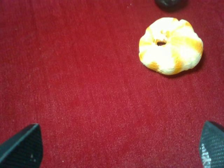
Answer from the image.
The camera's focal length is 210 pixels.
Prompt: Can you tell whether the bread roll @ (170, 46) is broader than 70 millimetres?
(1) No
(2) Yes
Response: 2

Prompt: So how far away from us is the bread roll @ (170, 46) in this picture?
(1) 167 millimetres
(2) 741 millimetres
(3) 352 millimetres
Response: 3

